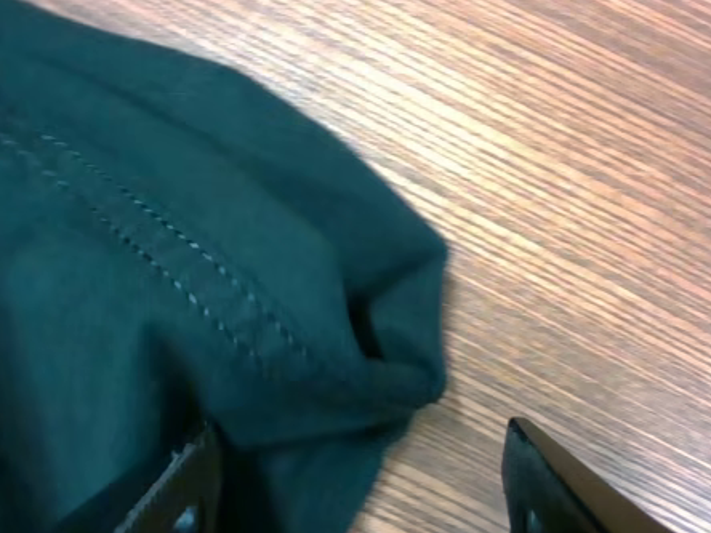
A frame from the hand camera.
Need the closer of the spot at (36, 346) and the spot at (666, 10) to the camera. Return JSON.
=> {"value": "spot at (36, 346)"}
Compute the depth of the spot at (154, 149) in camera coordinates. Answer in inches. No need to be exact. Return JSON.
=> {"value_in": 5}
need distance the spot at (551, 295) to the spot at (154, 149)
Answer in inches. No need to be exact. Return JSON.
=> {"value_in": 5}
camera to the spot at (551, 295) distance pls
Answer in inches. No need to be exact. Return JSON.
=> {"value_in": 6}
